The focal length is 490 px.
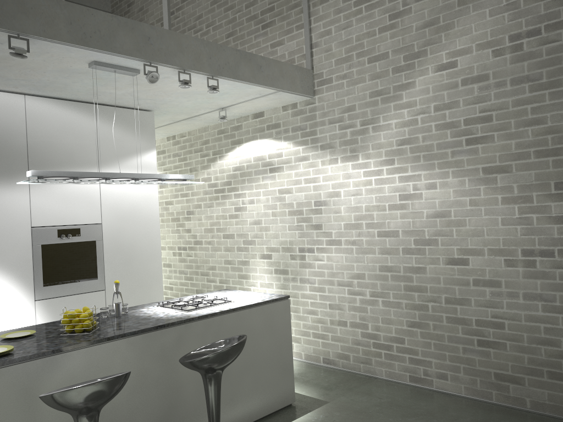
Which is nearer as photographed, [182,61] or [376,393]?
[182,61]

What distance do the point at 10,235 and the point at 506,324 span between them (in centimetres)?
445

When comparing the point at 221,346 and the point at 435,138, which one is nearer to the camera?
the point at 221,346

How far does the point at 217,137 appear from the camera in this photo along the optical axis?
659cm

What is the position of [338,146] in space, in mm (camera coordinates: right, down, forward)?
(613, -689, 5204)

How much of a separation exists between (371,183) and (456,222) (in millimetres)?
960

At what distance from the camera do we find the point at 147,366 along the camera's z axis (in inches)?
131

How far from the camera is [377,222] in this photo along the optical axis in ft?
16.1

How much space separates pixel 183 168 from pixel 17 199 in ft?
9.34

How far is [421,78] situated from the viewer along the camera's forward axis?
4.53 meters

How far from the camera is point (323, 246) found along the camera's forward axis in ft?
17.7

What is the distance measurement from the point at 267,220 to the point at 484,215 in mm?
2636

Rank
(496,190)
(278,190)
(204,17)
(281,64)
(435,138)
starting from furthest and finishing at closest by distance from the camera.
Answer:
1. (204,17)
2. (278,190)
3. (281,64)
4. (435,138)
5. (496,190)

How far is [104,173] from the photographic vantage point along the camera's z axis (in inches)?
152

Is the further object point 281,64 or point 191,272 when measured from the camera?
point 191,272

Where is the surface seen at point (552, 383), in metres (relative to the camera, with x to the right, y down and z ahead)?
(2.14, 1.36, 3.85)

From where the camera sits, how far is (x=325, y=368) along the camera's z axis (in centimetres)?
533

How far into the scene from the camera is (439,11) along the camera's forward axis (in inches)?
173

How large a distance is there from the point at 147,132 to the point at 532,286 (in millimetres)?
4200

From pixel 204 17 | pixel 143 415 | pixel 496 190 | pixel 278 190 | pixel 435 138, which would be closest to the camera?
pixel 143 415

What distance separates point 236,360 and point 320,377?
58.8 inches

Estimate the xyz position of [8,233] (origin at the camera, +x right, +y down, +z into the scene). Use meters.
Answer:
(-2.51, 0.20, 4.48)

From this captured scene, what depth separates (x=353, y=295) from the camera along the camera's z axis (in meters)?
5.14
